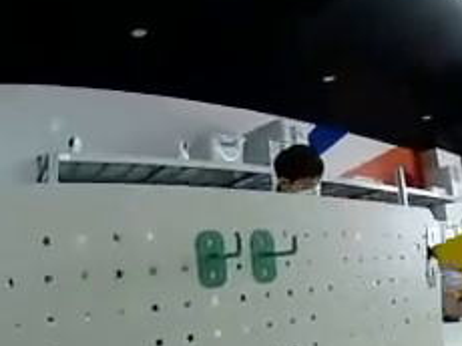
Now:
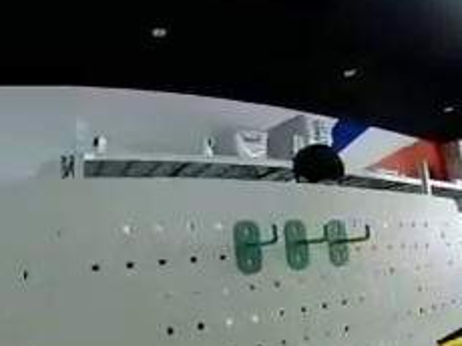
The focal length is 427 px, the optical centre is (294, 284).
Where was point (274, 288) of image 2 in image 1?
[238, 303]
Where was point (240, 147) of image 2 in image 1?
[215, 152]
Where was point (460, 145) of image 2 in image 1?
[438, 154]
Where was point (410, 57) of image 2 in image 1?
[390, 64]
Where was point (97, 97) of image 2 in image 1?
[74, 97]
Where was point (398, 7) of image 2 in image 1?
[380, 13]
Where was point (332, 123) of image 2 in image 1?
[309, 129]
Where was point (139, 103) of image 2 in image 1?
[116, 104]
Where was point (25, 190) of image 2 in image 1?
out of view
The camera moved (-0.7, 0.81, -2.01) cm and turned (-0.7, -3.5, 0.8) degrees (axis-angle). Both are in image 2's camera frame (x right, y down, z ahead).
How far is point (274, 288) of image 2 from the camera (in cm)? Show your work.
Match in image 1: (238, 303)
Lens distortion: small
With the camera's turn undone = (238, 303) rotated by (0.7, 3.5, -0.8) degrees = (265, 298)
Parallax in y = 298 - 288 = 10 px
Pixels from centre = 298 - 284 = 14 px
Depth = (focal length * move down - pixels from centre * move ahead) / parallax = (427 * 0.81 - 14 * (-2.01)) / 10 = (345.87 - (-28.14)) / 10 = 374.01 / 10 = 37.4 cm
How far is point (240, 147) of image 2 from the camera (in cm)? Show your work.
Match in image 1: (215, 152)
Lens distortion: too large to triangulate
Estimated depth ~ 276.8 cm
